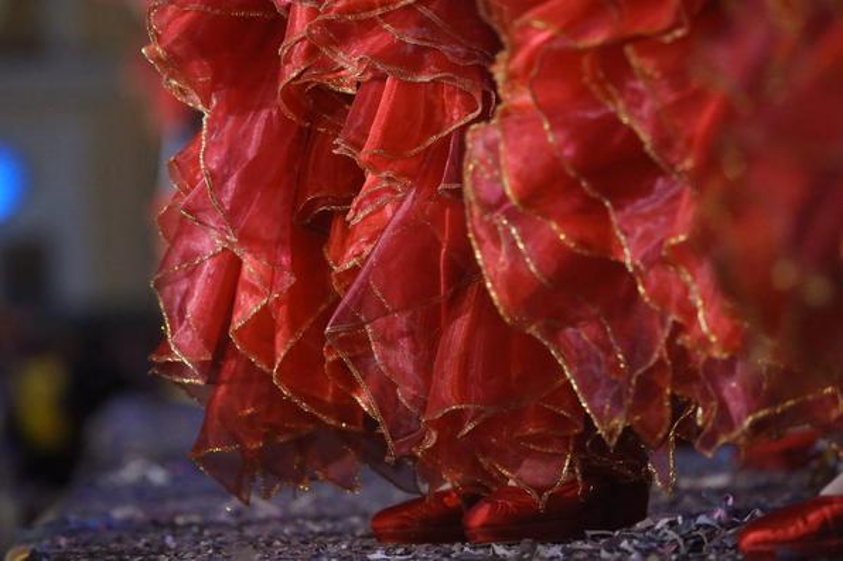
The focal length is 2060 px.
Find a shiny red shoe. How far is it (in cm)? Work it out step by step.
Pixel: (556, 512)
Edges: (463, 524), (648, 499)
Size in the image = √((648 - 463)² + (524 - 499)²) = 187 px
True size ≈ 23.0 cm
Depth = focal length · true size / size in the image = 2060 · 23.0 / 187 = 253.4 cm
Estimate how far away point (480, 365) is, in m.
2.38
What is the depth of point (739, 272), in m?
1.94
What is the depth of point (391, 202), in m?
2.49
